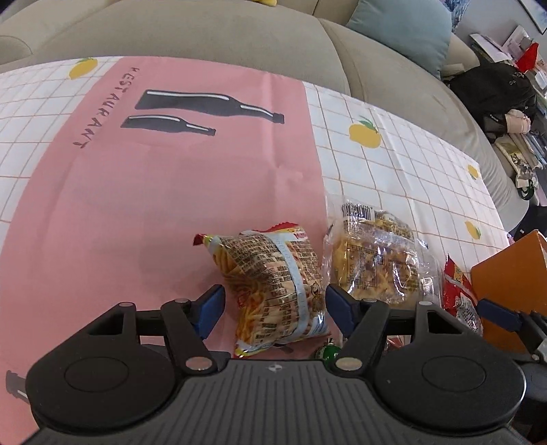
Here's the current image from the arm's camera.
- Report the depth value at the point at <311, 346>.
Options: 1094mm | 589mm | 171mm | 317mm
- 171mm
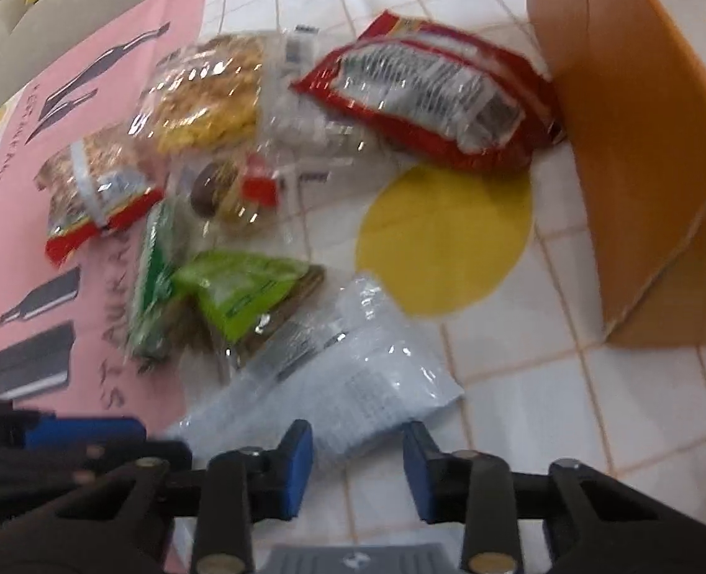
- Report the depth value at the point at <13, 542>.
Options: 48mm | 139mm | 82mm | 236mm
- 48mm
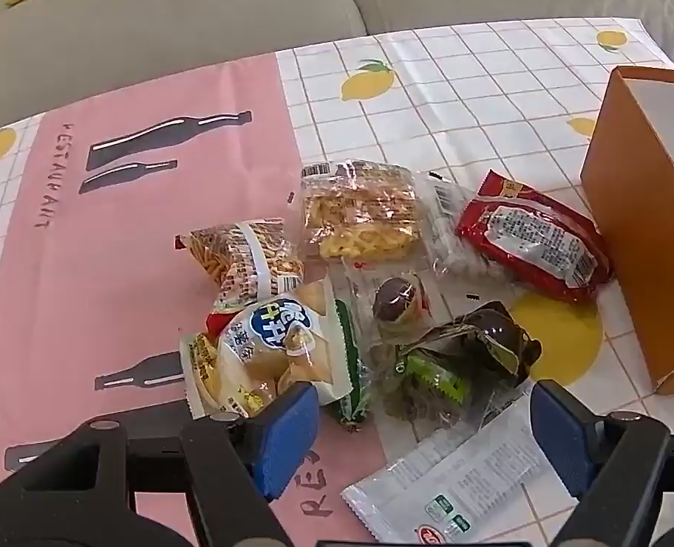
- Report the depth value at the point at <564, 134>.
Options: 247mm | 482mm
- 482mm
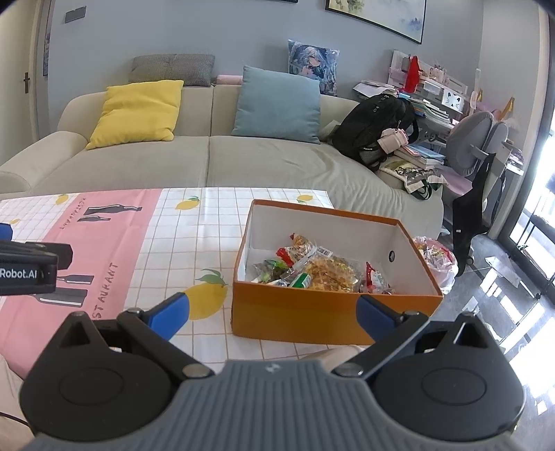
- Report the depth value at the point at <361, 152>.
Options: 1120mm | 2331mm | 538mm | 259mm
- 1120mm
